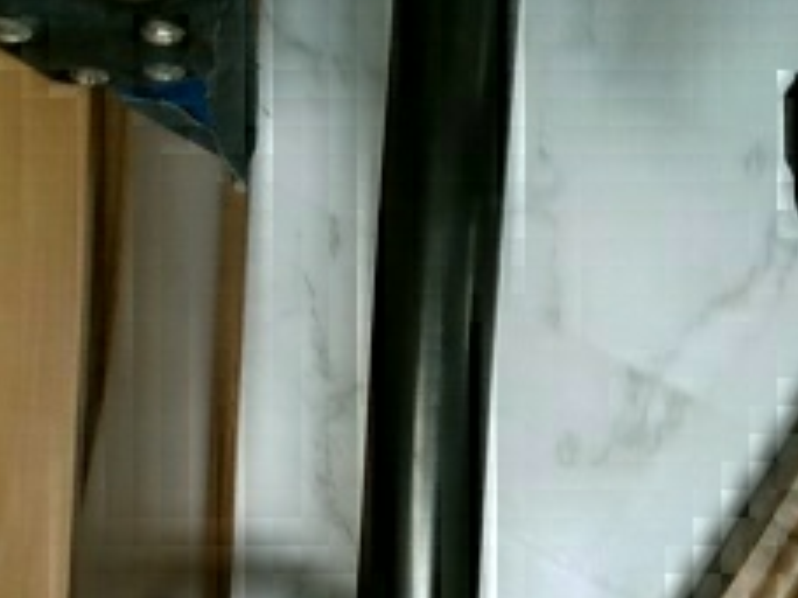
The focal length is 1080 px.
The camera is twenty-six centimetres above the countertop.
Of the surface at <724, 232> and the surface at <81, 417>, the surface at <724, 232> is lower.
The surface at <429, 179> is eight centimetres above the countertop.
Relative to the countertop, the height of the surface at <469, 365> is eight centimetres.
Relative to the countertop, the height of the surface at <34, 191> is twelve centimetres.
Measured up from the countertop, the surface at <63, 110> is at twelve centimetres.
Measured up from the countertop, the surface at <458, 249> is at eight centimetres.
